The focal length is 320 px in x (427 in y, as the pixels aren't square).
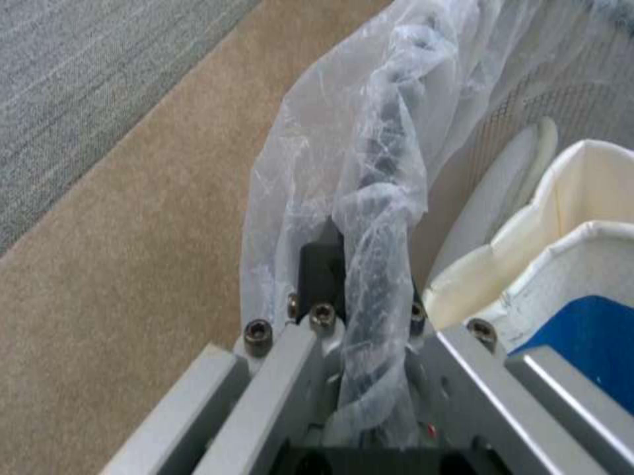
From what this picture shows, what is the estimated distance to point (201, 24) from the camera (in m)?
0.647

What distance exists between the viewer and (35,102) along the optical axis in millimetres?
493

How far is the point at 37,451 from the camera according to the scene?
31.2 centimetres

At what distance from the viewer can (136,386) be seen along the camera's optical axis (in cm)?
35.3

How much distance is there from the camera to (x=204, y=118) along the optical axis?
0.540m

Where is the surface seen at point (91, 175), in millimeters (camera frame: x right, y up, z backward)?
(-322, 68, -455)

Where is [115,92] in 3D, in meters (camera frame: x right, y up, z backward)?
(-0.334, 0.182, -0.529)

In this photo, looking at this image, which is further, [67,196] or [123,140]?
[123,140]

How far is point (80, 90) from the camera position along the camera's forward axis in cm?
51.8

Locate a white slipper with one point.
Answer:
[508,191]

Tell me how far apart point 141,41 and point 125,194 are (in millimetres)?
277

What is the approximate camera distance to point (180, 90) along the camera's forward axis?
557mm

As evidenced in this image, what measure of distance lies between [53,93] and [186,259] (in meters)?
0.324

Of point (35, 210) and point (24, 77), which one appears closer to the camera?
point (35, 210)

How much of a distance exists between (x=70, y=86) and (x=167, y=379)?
16.41 inches

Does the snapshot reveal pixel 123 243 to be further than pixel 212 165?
No

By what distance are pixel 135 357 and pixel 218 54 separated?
448 millimetres

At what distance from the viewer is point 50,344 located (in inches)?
13.90
